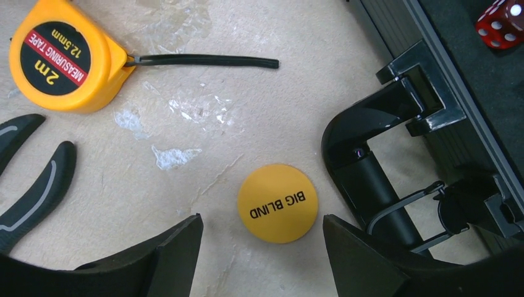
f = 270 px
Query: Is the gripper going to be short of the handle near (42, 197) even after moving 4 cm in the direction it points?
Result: No
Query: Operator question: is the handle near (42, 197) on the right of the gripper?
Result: No
